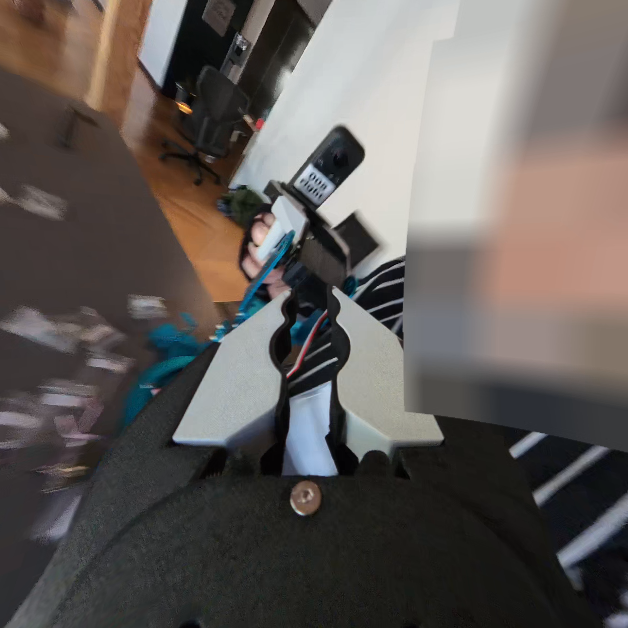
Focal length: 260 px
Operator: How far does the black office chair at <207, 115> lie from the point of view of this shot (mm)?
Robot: The depth is 2596 mm.
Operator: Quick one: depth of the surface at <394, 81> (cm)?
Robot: Approximately 211.8 cm.
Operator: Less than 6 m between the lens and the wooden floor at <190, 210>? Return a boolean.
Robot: true
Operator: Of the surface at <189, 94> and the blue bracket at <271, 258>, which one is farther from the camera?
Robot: I'd go with the surface at <189, 94>.
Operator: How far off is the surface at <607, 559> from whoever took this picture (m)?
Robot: Close to 0.184 m.
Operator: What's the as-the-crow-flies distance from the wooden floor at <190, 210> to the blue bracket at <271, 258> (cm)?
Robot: Best guess: 281.0 cm.
